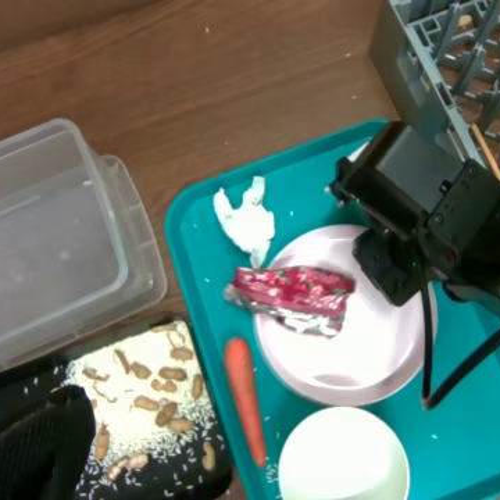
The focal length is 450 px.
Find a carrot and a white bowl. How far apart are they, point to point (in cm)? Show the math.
Carrot: at (243, 396), depth ~ 45.4 cm
White bowl: at (342, 459), depth ~ 42.2 cm
Difference in the image plane ~ 10.8 cm
Depth difference = 45.4 - 42.2 = 3.2 cm
Distance = sqrt(difference in the image plane**2 + depth difference**2) = sqrt(10.8**2 + 3.2**2) = 11.3 cm
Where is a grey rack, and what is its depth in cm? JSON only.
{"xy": [446, 42], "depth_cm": 51.1}
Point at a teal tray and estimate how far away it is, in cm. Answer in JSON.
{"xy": [196, 278], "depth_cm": 49.8}
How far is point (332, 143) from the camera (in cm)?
51.7
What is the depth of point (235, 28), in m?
0.563
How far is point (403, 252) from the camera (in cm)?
36.5
